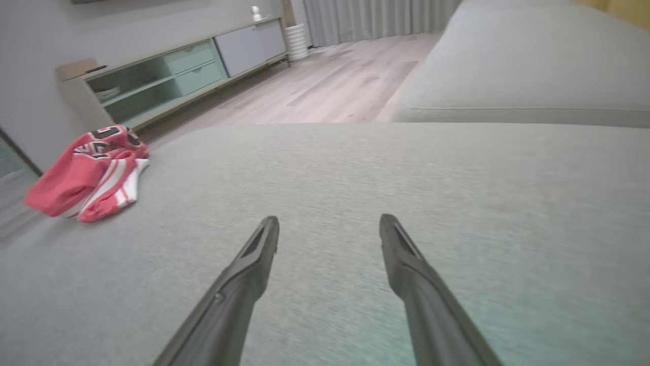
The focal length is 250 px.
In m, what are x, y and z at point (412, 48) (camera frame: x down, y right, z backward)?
(-1.502, 0.837, -2.379)

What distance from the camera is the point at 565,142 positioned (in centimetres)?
22.5

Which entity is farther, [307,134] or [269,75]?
[269,75]

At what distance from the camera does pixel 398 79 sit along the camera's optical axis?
1702mm

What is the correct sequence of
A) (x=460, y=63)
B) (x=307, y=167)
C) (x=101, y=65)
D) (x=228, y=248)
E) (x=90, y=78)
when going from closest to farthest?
(x=228, y=248) → (x=307, y=167) → (x=460, y=63) → (x=90, y=78) → (x=101, y=65)

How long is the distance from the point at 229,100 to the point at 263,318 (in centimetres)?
242.9

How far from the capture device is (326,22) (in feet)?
11.113

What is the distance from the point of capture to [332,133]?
0.352 metres

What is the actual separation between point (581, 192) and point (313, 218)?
7.75 inches

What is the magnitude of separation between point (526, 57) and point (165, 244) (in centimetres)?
67.7

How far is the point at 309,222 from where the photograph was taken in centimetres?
20.5

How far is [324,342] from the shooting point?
135 mm

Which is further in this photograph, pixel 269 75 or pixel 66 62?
pixel 269 75

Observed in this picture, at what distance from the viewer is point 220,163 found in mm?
339

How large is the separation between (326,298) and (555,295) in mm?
122

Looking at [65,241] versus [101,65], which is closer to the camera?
[65,241]

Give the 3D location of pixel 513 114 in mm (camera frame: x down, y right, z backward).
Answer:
(-145, 304, -396)

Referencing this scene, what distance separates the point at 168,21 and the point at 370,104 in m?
1.865

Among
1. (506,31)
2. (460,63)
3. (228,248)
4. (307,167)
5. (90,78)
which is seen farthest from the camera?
(90,78)

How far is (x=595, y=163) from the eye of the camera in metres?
0.192

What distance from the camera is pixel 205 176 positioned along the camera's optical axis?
0.317 metres

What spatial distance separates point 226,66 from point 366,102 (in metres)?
1.397

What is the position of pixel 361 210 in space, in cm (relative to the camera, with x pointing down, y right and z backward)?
(0.5, 2.9, -20.2)
